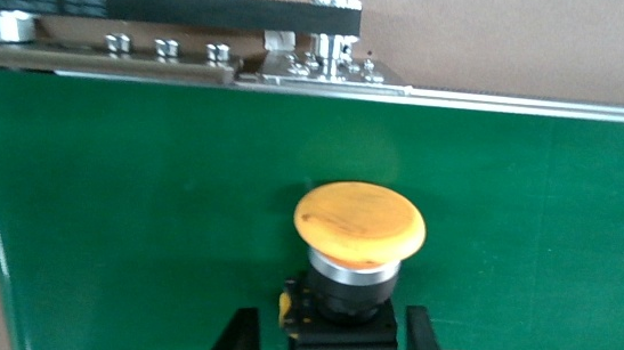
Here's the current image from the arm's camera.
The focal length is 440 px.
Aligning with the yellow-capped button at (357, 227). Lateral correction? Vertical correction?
Right: 0.9 cm / up: 4.5 cm

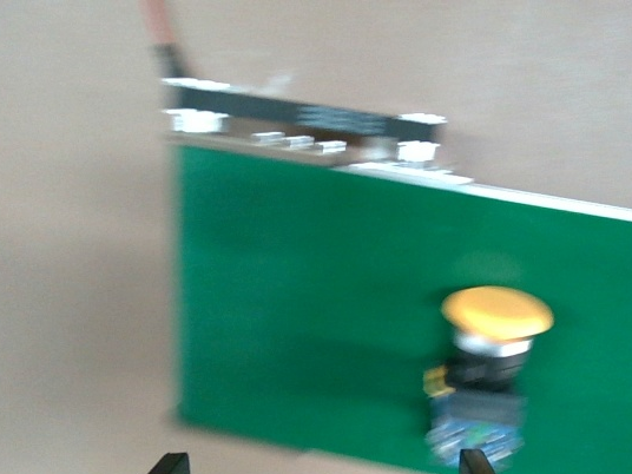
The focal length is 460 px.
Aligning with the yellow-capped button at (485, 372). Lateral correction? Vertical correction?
Right: 7.0 cm / up: 1.9 cm

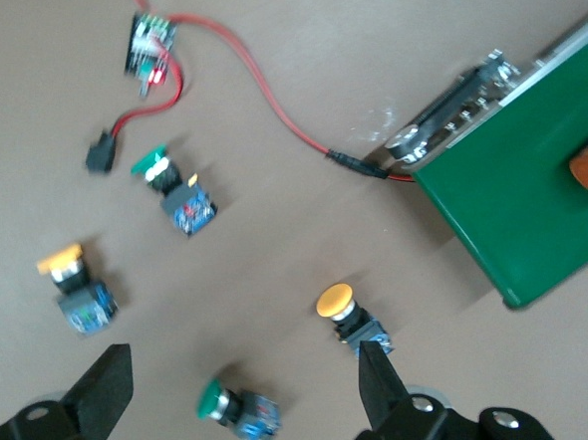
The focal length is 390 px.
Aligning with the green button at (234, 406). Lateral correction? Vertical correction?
Left: 2.7 cm / down: 15.2 cm

